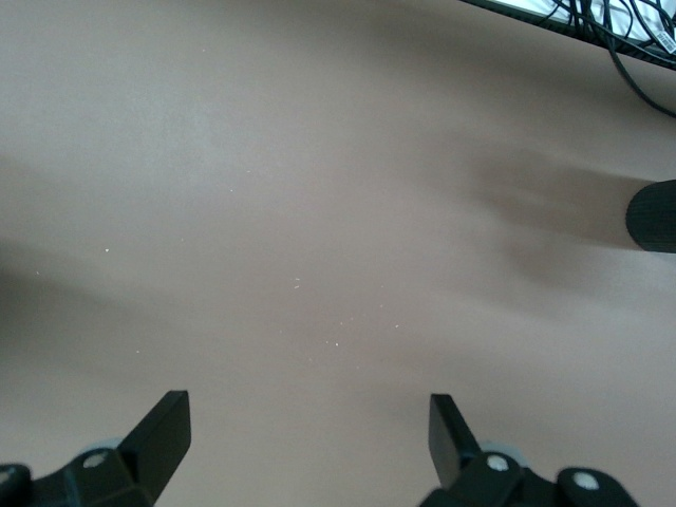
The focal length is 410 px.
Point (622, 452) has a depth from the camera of 22.9in.
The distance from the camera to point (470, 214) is 22.0in.
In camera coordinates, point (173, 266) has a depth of 22.2in.
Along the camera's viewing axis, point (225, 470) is 23.0in out.
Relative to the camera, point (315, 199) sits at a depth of 21.9in.
